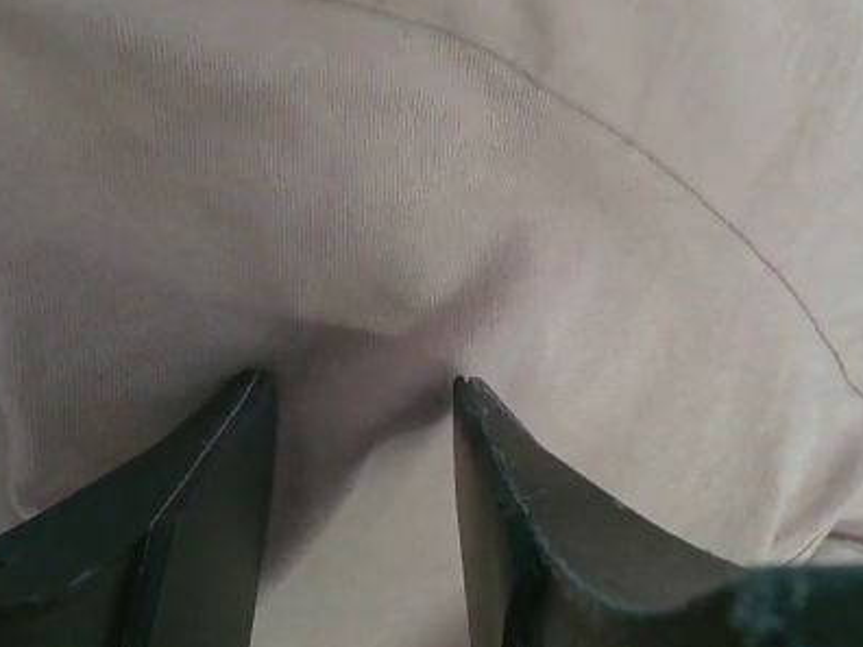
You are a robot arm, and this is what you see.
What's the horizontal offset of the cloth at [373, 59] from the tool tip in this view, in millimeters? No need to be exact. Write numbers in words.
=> three millimetres to the right
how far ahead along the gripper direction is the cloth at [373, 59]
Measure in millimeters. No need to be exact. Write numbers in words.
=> thirty-one millimetres
